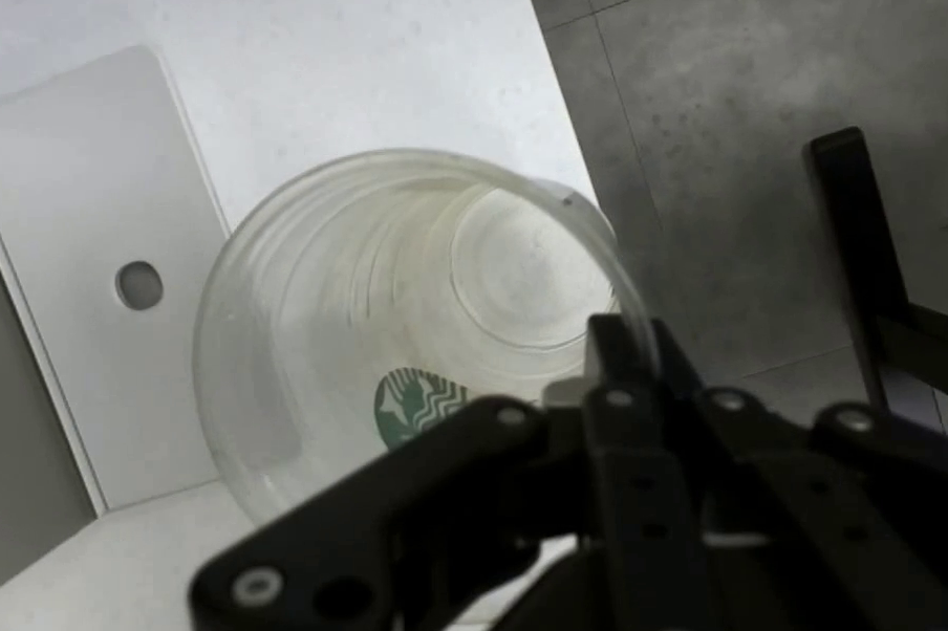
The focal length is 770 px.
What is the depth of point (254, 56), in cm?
32.1
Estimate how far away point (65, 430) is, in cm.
32.4
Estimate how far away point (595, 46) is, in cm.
115.7
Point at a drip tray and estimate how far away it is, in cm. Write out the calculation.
Location: (68, 198)
Opposite edges: (47, 81), (209, 481)
Size in the image = √((209 − 47)² + (481 − 81)²) = 432 px
True size ≈ 17.5 cm
Distance = focal length × true size / size in the image = 770 × 17.5 / 432 = 31.2 cm
